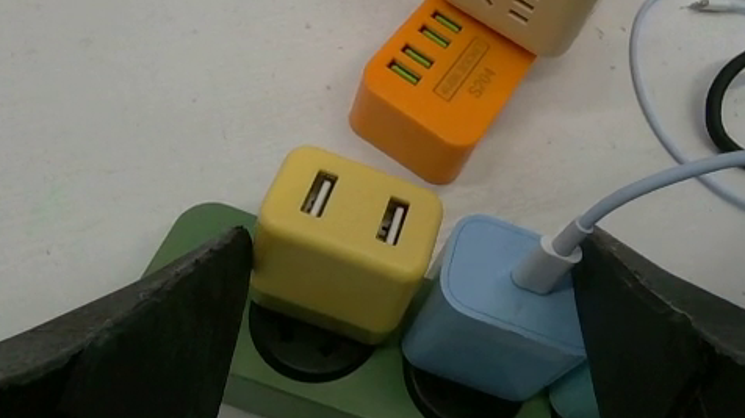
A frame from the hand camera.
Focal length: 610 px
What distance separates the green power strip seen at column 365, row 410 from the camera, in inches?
6.2
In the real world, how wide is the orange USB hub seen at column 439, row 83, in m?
0.048
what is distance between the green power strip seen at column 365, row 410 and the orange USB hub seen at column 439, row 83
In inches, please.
4.4
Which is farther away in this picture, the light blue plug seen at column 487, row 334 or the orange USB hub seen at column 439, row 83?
orange USB hub
